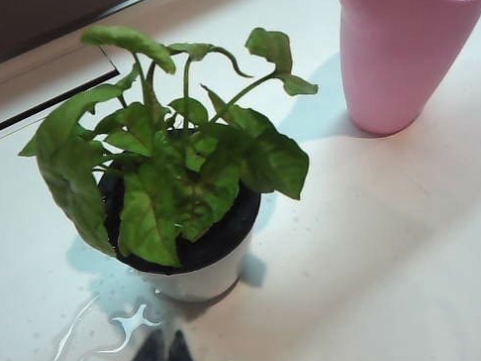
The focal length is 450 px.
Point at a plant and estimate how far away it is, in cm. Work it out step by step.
Position in the image: (181, 173)
Endpoints: (27, 144), (300, 148)
Size in pixels = √((300 - 27)² + (148 - 144)²) = 273 px
Physical size ≈ 17.0 cm
Distance = focal length × physical size / size in pixels = 450 × 17.0 / 273 = 28.0 cm
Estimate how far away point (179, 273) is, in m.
0.318
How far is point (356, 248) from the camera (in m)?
0.447
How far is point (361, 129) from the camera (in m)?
0.533
